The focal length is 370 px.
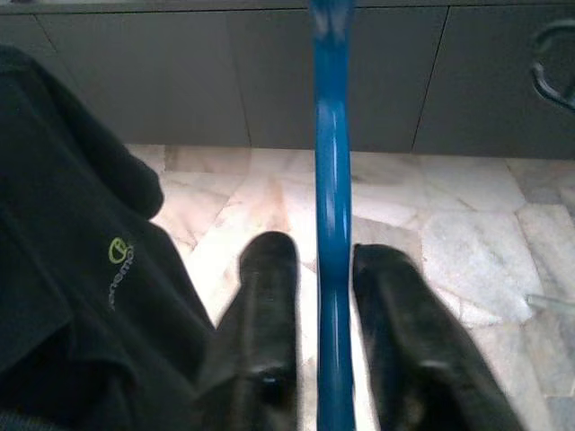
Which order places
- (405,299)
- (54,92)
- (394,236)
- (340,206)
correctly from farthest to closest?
(394,236)
(54,92)
(340,206)
(405,299)

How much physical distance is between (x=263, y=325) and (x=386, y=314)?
2.4cm

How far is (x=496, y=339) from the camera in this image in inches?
31.70

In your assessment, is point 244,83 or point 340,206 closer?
point 340,206

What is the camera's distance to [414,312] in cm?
6.6

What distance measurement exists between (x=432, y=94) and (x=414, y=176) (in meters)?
0.413

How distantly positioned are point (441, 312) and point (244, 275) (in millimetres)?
43

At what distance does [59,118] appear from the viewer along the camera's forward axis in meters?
0.251

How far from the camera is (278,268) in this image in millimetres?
86

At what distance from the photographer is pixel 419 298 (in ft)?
0.231

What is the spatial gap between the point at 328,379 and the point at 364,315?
0.071 ft

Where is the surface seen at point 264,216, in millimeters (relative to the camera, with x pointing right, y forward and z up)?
(-78, 1066, -6)

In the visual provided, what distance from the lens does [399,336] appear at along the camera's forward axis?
63 millimetres

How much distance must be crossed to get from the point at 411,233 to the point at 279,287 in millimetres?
971

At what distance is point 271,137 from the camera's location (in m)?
0.879

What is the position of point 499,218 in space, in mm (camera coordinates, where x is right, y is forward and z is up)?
(570, 996, -11)

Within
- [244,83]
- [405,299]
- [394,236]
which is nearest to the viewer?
[405,299]

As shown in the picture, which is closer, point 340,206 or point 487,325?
point 340,206

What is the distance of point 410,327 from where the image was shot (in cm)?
6.3

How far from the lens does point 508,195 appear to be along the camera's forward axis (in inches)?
40.94

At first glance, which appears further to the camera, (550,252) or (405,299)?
(550,252)

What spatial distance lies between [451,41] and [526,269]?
0.595 metres

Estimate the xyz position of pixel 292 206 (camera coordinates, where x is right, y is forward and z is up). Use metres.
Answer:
(0.003, 1.079, 0.023)
